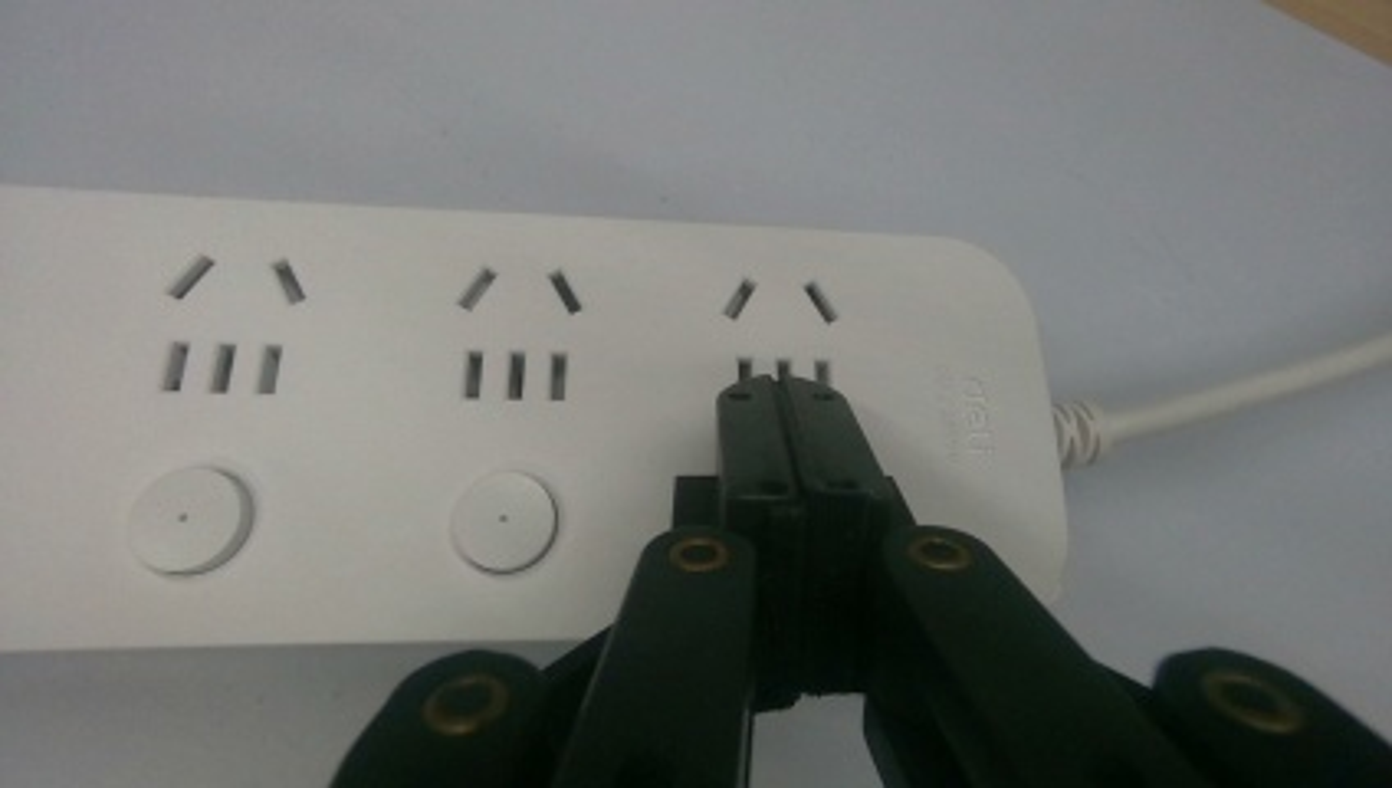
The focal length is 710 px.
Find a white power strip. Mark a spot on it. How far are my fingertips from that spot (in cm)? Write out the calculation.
Where the fingertips would meet: at (751, 448), depth ≈ 11.2 cm
White power strip: at (359, 408), depth ≈ 10.3 cm
Forward = object depth − fingertip depth = 10.3 − 11.2 = -0.9 cm
Right of the fingertips ≈ -5.8 cm
Down from the fingertips ≈ -0.6 cm
Distance = √(forward² + right² + down²) = √((-0.9)² + (-5.8)² + (-0.6)²) = 5.9 cm
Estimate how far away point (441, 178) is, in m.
0.150
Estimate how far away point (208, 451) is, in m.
0.098
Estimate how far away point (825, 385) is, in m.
0.113
